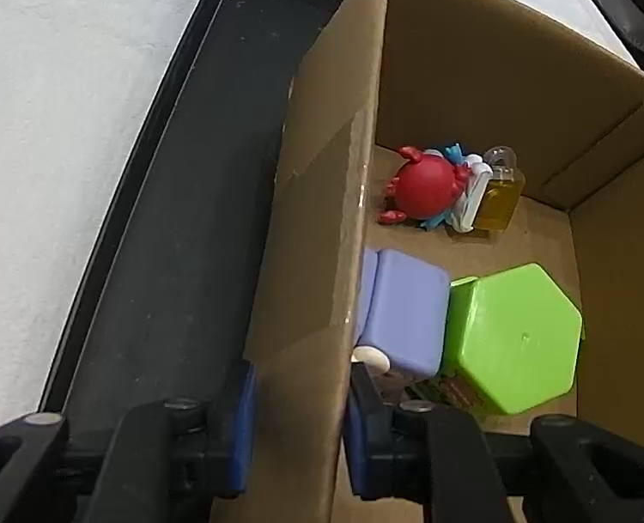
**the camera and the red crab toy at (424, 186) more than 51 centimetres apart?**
No.

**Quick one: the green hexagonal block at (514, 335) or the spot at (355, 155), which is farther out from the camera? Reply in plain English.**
The green hexagonal block at (514, 335) is the farther one.

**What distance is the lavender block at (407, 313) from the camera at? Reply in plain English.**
Approximately 19.6 centimetres.

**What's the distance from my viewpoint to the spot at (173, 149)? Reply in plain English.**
The spot at (173, 149) sits about 24.6 centimetres away.

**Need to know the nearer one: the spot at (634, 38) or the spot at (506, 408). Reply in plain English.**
That would be the spot at (506, 408).

